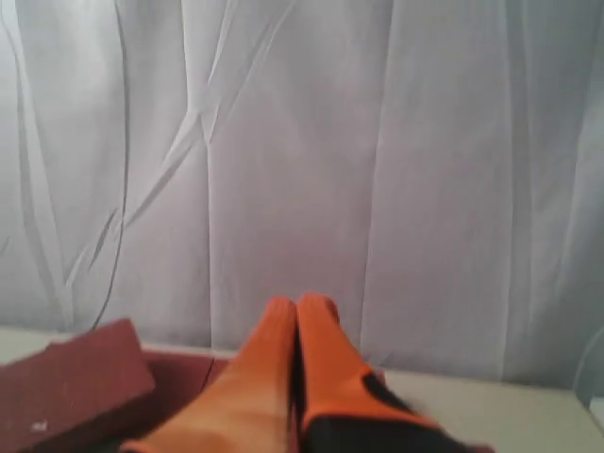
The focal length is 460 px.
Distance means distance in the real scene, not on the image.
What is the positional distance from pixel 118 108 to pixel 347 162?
32.3 centimetres

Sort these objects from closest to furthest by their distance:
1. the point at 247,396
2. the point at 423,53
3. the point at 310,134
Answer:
the point at 247,396
the point at 423,53
the point at 310,134

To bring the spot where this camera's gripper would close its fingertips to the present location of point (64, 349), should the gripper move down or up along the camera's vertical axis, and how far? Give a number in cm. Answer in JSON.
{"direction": "down", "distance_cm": 13.6}

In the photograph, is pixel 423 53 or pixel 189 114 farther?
pixel 189 114

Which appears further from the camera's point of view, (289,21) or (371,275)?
(371,275)

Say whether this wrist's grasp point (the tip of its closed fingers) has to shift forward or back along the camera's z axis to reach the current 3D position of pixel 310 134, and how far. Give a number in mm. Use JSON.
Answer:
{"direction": "forward", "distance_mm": 492}

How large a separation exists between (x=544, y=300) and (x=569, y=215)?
12.9 cm

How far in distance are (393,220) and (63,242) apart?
1.677 ft

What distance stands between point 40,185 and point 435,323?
626mm

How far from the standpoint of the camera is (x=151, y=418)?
0.550 m

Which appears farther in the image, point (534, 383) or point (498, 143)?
point (534, 383)

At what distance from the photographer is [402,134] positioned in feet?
1.942

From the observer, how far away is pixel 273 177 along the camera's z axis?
642mm

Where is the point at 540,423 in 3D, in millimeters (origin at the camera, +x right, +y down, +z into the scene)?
(314, 284, 614)

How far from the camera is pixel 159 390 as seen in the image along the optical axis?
0.571 metres

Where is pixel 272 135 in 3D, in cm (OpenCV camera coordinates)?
(-3.8, -9.5, 62.0)

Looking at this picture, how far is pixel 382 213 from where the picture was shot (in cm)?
63.6

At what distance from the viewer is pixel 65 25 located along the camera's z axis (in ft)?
2.016

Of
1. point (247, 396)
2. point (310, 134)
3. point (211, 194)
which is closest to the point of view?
point (247, 396)

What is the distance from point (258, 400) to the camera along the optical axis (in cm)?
7.2

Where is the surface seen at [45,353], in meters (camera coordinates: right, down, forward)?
(-0.296, 0.171, 0.546)

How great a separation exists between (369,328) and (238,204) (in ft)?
0.899

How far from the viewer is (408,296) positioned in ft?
2.228

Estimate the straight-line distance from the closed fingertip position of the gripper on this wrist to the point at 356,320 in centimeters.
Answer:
60.8

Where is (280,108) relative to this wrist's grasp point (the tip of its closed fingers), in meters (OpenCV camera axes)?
(-0.025, -0.160, 0.486)

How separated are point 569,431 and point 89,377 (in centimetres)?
59.4

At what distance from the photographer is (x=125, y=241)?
2.355 ft
